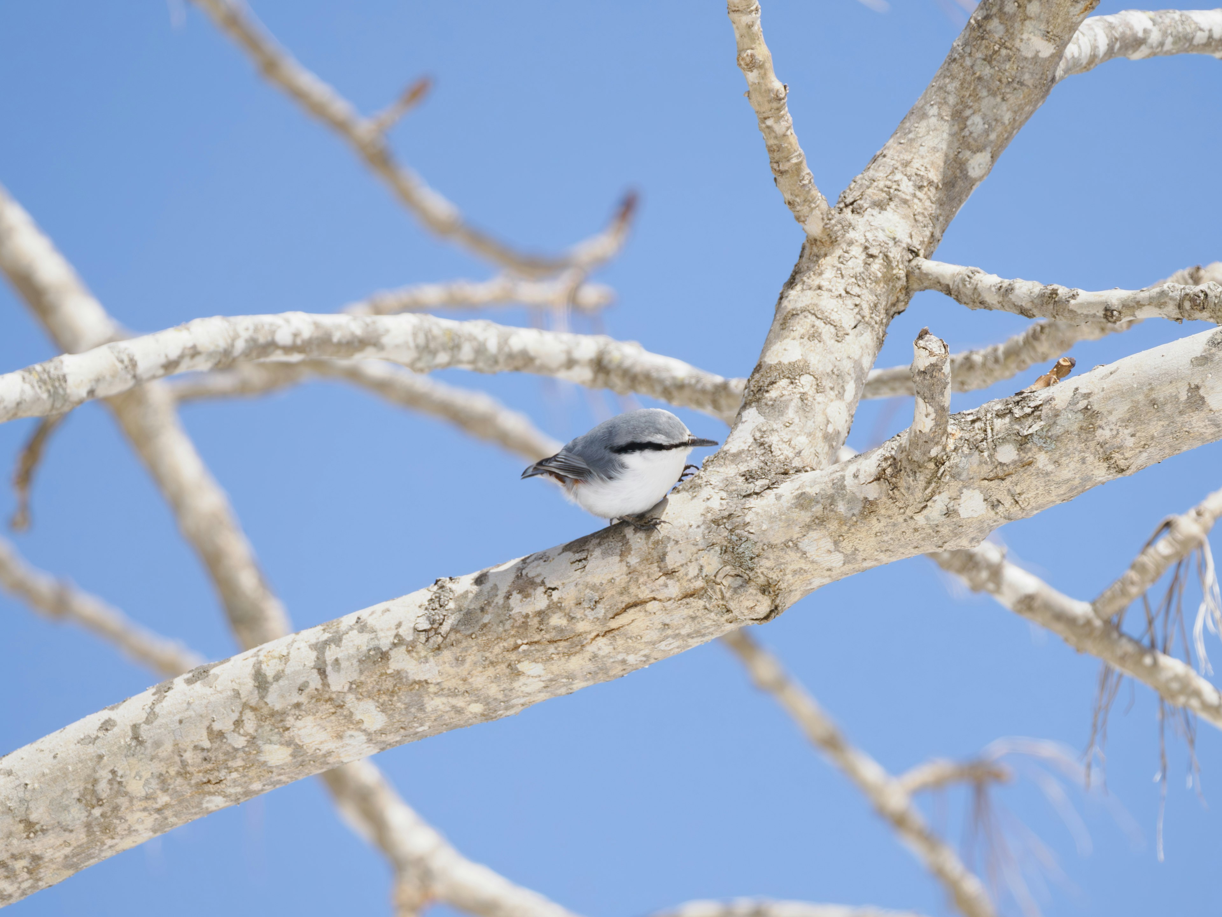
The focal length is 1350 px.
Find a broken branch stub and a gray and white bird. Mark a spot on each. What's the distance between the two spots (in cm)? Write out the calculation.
Broken branch stub: at (929, 397), depth ≈ 78.2 cm
Gray and white bird: at (622, 464), depth ≈ 89.4 cm
Offset in the image plane ≈ 18.0 cm
Depth offset = 89.4 − 78.2 = 11.2 cm
Straight-line distance = √(offset in the image plane² + depth offset²) = √(18.0² + 11.2²) = 21.2 cm
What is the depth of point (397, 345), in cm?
119.0
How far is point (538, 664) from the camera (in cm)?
88.7
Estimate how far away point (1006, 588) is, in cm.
124.6
